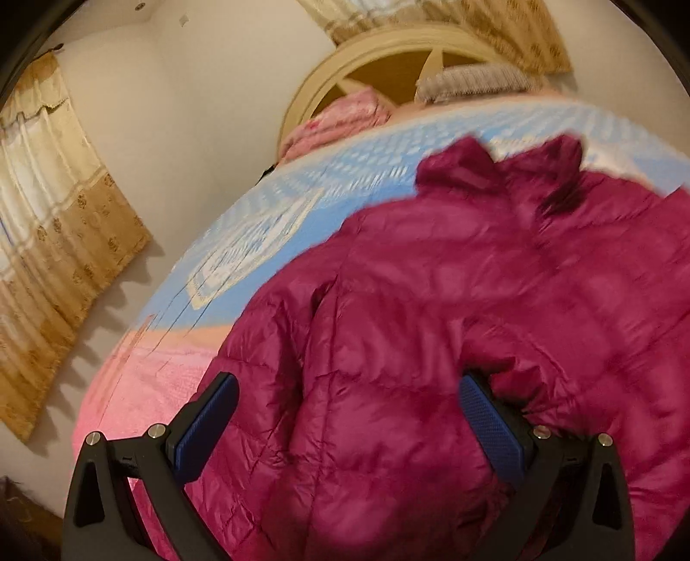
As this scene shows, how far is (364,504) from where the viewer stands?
3.48 inches

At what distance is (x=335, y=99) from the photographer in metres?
1.305

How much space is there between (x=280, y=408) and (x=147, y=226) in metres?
1.720

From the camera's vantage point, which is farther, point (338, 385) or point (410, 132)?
point (410, 132)

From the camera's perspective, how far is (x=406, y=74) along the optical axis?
1.089m

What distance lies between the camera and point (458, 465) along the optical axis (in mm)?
90

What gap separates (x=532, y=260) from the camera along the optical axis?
162 millimetres

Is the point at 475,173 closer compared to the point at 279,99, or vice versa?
the point at 475,173

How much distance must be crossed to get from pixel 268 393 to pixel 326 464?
70 millimetres

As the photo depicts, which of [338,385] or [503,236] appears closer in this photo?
[338,385]

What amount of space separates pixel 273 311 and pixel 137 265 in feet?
5.205

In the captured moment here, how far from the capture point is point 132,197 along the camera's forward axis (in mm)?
1147

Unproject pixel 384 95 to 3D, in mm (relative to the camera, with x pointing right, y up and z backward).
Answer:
(215, 1191, -1223)

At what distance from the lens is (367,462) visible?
0.334 ft

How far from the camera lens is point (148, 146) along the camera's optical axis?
1.188 metres

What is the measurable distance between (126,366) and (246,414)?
44.4 centimetres

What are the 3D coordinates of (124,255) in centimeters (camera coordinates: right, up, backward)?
(-126.1, 23.8, -109.0)
